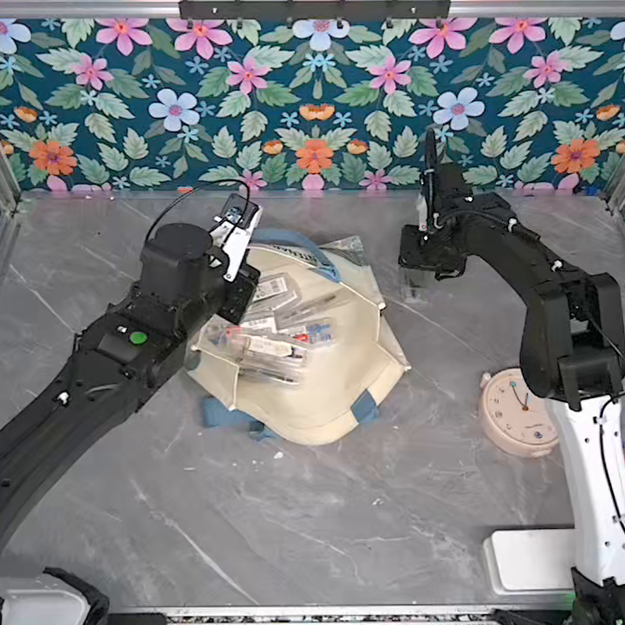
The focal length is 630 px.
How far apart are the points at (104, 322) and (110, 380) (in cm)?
7.1
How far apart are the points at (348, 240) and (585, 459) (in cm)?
47.7
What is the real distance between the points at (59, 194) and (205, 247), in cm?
77.1
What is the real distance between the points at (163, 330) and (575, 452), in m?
0.452
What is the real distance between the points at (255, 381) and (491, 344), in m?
0.392
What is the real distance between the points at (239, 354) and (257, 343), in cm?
3.4
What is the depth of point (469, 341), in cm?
102.4
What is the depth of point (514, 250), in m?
0.764
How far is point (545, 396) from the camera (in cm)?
68.5
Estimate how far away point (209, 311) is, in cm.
67.9
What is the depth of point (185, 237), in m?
0.618
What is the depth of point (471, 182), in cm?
125.3
